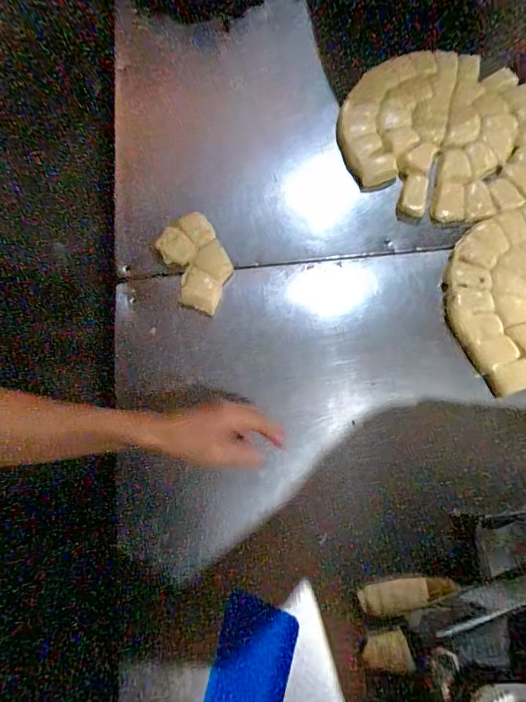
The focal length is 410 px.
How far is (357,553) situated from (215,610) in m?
0.185

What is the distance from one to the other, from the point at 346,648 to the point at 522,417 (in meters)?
0.361

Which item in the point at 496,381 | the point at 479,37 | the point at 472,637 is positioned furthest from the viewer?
the point at 479,37

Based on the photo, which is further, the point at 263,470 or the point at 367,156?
the point at 367,156

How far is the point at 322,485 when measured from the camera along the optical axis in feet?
1.731

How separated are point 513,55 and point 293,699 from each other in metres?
1.085

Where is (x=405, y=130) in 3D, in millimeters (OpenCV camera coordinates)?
(225, -348, 646)

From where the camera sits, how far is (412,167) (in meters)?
0.634

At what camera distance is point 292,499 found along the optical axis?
1.728ft

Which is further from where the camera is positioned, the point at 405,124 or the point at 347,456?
the point at 405,124

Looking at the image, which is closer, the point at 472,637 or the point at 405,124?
the point at 472,637

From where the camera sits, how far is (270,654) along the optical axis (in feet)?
1.558

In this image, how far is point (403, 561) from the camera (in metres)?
0.488

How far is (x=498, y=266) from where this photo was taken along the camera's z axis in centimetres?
58.0

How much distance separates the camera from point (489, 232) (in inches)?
23.78

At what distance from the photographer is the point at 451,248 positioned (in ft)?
2.005

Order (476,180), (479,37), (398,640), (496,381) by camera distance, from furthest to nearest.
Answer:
(479,37) → (476,180) → (496,381) → (398,640)

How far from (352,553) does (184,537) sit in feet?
0.685

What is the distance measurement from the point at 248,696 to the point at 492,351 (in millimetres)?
518

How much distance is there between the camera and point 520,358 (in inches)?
21.46

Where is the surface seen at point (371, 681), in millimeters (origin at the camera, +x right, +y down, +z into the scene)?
(121, 369, 456)

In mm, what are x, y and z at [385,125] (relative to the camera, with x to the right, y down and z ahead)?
(192, -352, 638)

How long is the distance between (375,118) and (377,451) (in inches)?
20.09
